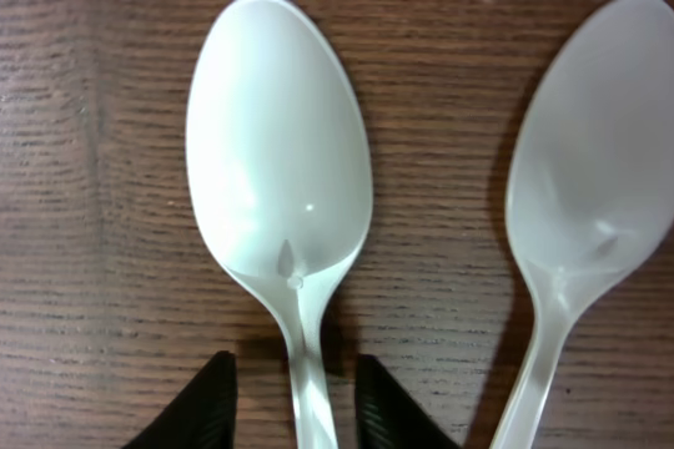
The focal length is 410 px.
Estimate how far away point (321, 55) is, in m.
0.077
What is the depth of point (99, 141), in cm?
8.5
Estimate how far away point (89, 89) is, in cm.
8.2
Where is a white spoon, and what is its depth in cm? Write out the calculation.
Location: (604, 142)
Edge pixels: (507, 207), (658, 243)
Size in the image = √((658 − 507)² + (243 − 207)²) = 155 px
Physical size ≈ 3.4 cm
Depth = focal length × physical size ÷ size in the image = 410 × 3.4 ÷ 155 = 9.0 cm
